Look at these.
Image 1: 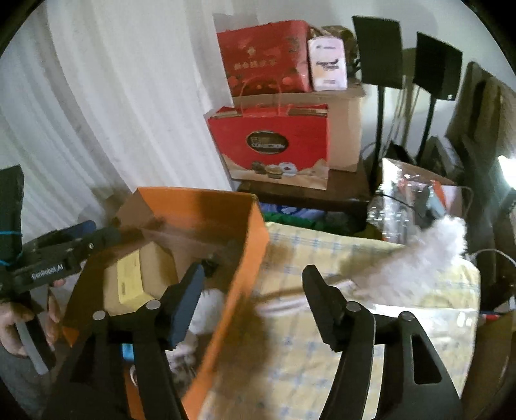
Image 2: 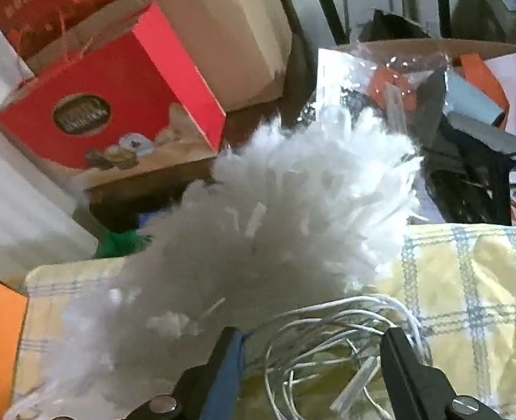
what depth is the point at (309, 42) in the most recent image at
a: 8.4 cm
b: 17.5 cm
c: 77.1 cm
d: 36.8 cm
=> c
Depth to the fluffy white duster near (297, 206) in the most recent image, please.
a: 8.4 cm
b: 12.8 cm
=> b
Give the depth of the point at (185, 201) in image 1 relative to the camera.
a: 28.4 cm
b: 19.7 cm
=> a
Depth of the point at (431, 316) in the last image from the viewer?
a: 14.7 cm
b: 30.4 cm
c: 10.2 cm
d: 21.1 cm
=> a
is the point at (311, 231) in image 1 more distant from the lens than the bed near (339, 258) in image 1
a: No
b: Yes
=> b
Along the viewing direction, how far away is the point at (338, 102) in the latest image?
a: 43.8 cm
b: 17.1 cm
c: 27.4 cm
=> a
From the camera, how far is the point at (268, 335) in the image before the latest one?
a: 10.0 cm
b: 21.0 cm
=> b
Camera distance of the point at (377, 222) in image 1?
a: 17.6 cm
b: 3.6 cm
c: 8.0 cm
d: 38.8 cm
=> d
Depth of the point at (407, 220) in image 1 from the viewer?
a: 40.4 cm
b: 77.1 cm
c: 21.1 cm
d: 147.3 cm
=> a
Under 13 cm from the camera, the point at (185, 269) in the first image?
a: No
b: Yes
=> a
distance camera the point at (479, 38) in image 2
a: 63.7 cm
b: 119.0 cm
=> a
